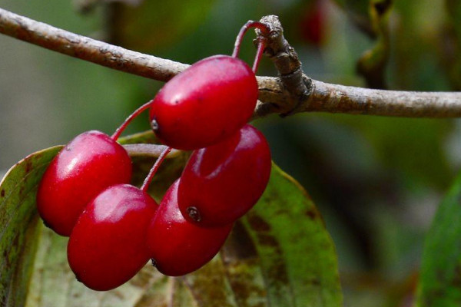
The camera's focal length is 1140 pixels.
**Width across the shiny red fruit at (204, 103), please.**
0.9 cm

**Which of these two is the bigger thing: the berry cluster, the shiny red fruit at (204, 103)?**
the berry cluster

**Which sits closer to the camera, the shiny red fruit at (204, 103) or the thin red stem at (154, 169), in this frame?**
the shiny red fruit

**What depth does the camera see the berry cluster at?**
13.6 cm

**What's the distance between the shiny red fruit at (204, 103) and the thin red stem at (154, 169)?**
2.5 cm

